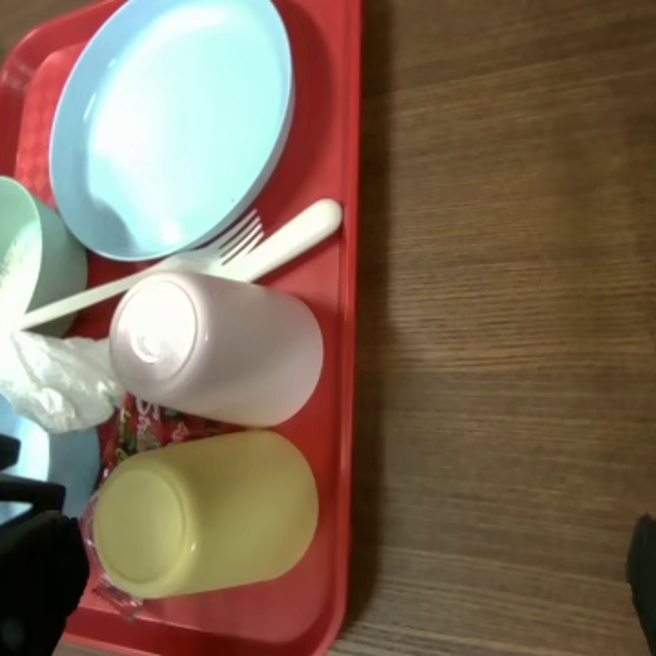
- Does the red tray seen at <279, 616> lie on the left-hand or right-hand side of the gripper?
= left
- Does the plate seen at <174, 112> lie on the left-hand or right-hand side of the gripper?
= left
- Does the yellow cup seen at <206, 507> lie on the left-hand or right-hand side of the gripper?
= left
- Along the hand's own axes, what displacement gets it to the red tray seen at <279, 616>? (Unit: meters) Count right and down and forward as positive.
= (-0.039, 0.182, 0.135)
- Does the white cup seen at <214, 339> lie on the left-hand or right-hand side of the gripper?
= left
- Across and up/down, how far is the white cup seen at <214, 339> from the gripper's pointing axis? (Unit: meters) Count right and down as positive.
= (-0.058, 0.032)
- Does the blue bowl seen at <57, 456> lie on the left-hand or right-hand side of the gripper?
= left
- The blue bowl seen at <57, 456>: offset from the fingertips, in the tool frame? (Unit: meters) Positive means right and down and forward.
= (-0.161, 0.123, 0.184)
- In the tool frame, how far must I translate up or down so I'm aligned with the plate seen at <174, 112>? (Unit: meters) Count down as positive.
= -0.040
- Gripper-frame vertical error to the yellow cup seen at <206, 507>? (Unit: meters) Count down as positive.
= 0.088
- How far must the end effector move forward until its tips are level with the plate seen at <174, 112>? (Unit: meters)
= 0.327
